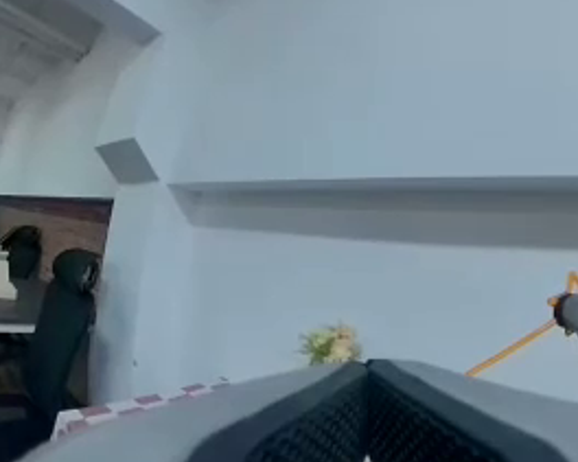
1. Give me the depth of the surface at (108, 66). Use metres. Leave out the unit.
2.357
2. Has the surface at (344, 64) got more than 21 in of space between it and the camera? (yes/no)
Yes.
